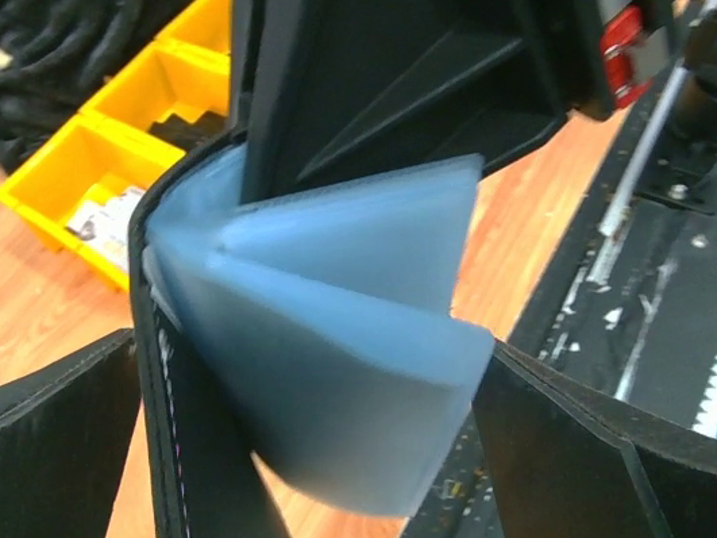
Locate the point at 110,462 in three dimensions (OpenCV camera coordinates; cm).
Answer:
(-5.6, 4.4, 12.6)

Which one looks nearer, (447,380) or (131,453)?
(447,380)

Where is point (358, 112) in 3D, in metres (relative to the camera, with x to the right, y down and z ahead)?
(0.000, -0.030, 0.114)

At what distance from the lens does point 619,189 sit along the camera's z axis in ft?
1.859

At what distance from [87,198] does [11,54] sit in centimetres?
17.5

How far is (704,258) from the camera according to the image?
52.1 cm

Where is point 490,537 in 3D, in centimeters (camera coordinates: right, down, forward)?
(9.2, 18.9, 42.0)

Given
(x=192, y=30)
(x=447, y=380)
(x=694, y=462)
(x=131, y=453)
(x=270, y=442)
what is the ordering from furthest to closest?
(x=192, y=30) → (x=131, y=453) → (x=270, y=442) → (x=447, y=380) → (x=694, y=462)

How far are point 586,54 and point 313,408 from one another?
7.9 centimetres

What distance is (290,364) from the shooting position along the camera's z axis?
10.4 centimetres

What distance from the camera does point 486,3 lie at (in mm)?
104

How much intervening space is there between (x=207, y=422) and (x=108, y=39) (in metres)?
0.583

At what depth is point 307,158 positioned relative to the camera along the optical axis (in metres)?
0.114

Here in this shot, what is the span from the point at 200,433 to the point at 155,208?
0.139ft

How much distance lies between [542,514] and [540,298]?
43.0 cm

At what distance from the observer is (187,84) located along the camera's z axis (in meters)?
0.626

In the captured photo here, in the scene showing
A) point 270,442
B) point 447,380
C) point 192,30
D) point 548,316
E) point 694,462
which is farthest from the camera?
point 192,30

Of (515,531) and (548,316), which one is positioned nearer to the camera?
(515,531)

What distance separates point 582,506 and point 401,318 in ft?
0.127

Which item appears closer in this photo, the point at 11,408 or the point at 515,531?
the point at 11,408

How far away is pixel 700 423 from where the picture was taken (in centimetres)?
45.2

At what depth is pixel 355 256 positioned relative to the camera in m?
0.110

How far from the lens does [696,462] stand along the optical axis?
0.072 metres
